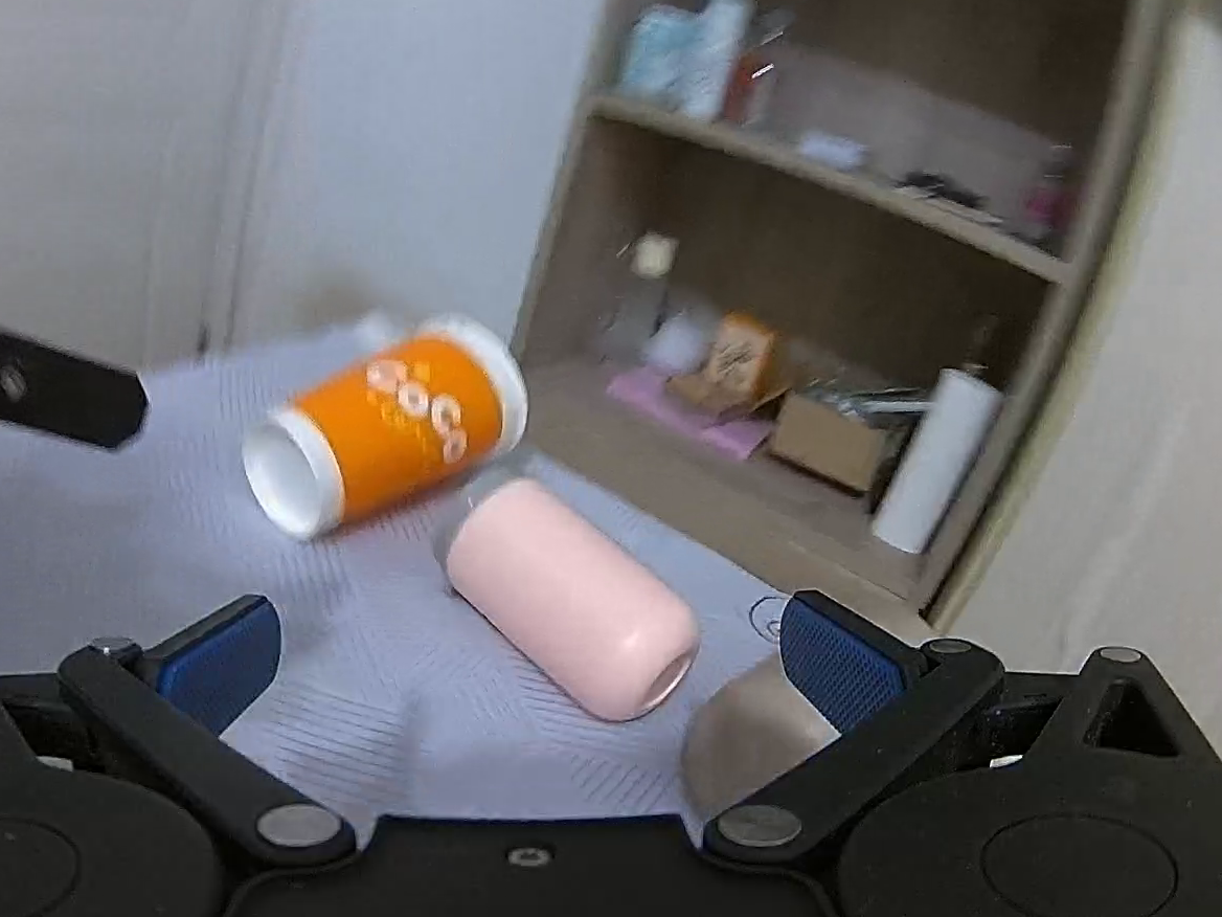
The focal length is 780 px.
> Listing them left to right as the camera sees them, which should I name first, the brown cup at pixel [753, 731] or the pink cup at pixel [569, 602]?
The pink cup
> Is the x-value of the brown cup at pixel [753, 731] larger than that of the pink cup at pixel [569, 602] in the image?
Yes
